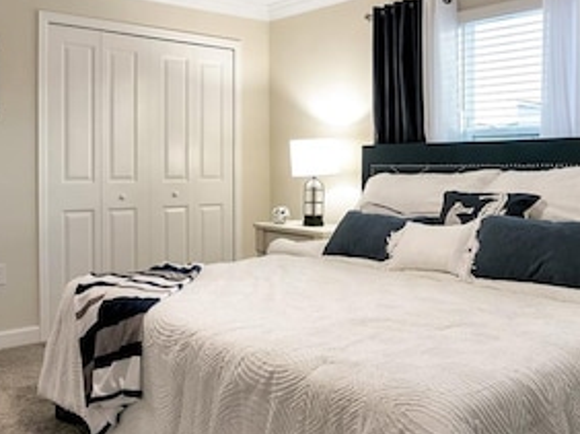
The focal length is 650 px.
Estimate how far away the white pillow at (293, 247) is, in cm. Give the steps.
Edges: (267, 246), (324, 248)
True size ≈ 31.9 cm
Size in the image = √((324 - 267)² + (248 - 246)²) = 57 px
Distance from the camera = focal length × true size / size in the image = 650 × 31.9 / 57 = 363.8 cm
